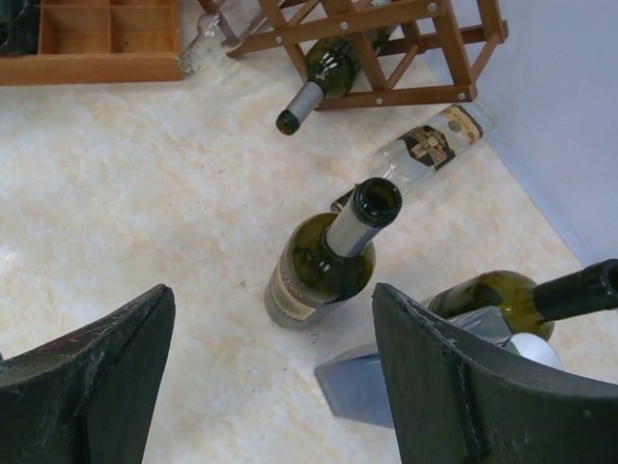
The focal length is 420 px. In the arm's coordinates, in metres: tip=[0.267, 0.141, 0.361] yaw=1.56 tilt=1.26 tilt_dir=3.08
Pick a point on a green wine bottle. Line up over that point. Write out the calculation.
Green wine bottle: at (334, 67)
Going straight down, the gripper lands at: (224, 369)
Offset right in the picture ≈ 0.110 m
Offset up in the picture ≈ 0.352 m
Picture right, in the arm's axes = (cos(yaw), sin(yaw)) = (cos(1.56), sin(1.56)) = (0.011, 1.000)
Picture up, in the arm's axes = (-sin(yaw), cos(yaw)) = (-1.000, 0.011)
Move = offset right × picture right + offset up × picture up = 0.110 × (0.011, 1.000) + 0.352 × (-1.000, 0.011) = (-0.351, 0.114) m
New position = tip + move = (0.267, 0.141) + (-0.351, 0.114) = (-0.084, 0.255) m
Distance to move = √((-0.351)² + 0.114²) = 0.369 m
Lined up already (within 0.02 m)? 0.369 ≥ 0.02, so no
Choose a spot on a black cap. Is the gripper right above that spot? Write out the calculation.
Black cap: at (377, 195)
Going straight down, the gripper lands at: (224, 369)
Offset right in the picture ≈ 0.071 m
Offset up in the picture ≈ 0.078 m
Picture right, in the arm's axes = (cos(yaw), sin(yaw)) = (cos(1.56), sin(1.56)) = (0.011, 1.000)
Picture up, in the arm's axes = (-sin(yaw), cos(yaw)) = (-1.000, 0.011)
Move = offset right × picture right + offset up × picture up = 0.071 × (0.011, 1.000) + 0.078 × (-1.000, 0.011) = (-0.077, 0.072) m
New position = tip + move = (0.267, 0.141) + (-0.077, 0.072) = (0.190, 0.213) m
Distance to move = √((-0.077)² + 0.072²) = 0.105 m
Lined up (within 0.02 m)? 0.105 ≥ 0.02, so no
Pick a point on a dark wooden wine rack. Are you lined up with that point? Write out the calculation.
Dark wooden wine rack: at (354, 18)
Going straight down, the gripper lands at: (224, 369)
Offset right in the picture ≈ 0.111 m
Offset up in the picture ≈ 0.352 m
Picture right, in the arm's axes = (cos(yaw), sin(yaw)) = (cos(1.56), sin(1.56)) = (0.011, 1.000)
Picture up, in the arm's axes = (-sin(yaw), cos(yaw)) = (-1.000, 0.011)
Move = offset right × picture right + offset up × picture up = 0.111 × (0.011, 1.000) + 0.352 × (-1.000, 0.011) = (-0.351, 0.115) m
New position = tip + move = (0.267, 0.141) + (-0.351, 0.115) = (-0.084, 0.256) m
Distance to move = √((-0.351)² + 0.115²) = 0.369 m
Lined up (within 0.02 m)? 0.369 ≥ 0.02, so no
